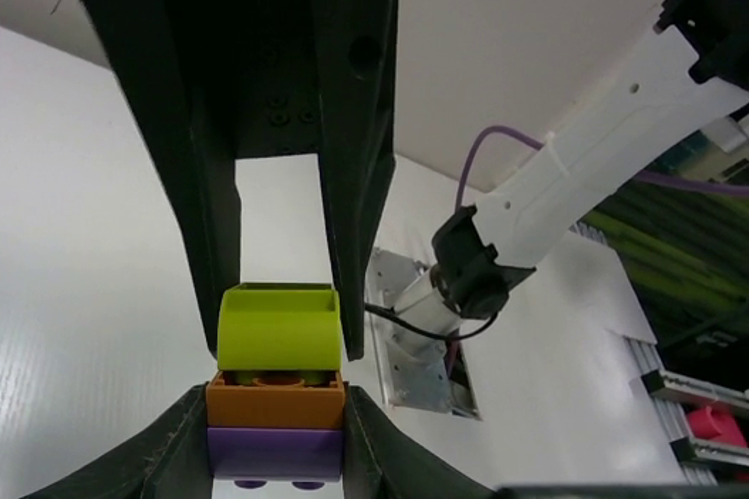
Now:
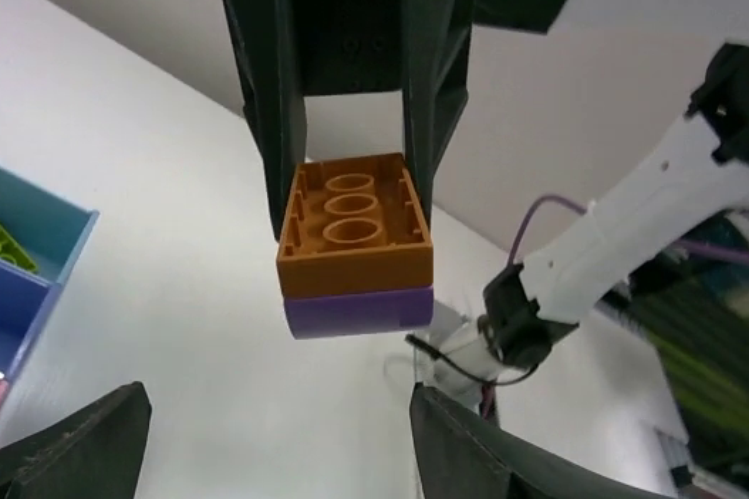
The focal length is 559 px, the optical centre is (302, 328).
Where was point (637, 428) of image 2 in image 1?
[606, 340]
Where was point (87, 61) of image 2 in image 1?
out of view
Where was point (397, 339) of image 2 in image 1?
hidden
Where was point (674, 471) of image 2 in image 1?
[645, 377]
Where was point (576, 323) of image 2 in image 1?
[533, 267]
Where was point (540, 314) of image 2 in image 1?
[498, 260]
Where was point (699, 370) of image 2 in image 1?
[659, 247]
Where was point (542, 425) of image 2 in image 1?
[512, 361]
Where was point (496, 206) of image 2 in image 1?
[437, 133]
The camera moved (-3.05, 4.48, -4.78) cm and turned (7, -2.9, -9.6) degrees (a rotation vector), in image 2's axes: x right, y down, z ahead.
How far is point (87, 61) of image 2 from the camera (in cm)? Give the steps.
Match in image 1: out of view, so can't triangulate
Depth ~ 58.9 cm
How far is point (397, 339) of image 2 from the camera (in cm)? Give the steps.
Match in image 1: hidden, so can't triangulate
Depth ~ 64.2 cm
